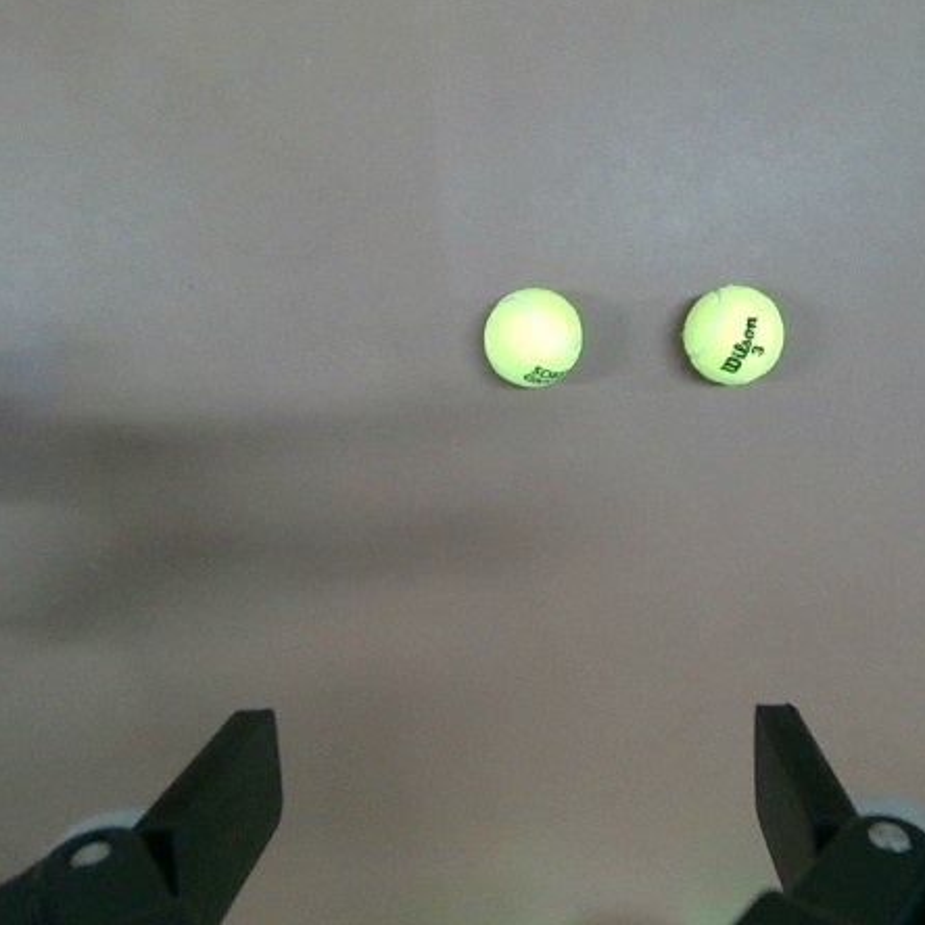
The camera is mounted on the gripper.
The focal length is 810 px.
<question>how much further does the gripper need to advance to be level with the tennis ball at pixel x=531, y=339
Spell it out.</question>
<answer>Thirty-eight centimetres</answer>
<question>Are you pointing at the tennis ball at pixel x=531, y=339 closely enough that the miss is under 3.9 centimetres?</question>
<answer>No</answer>
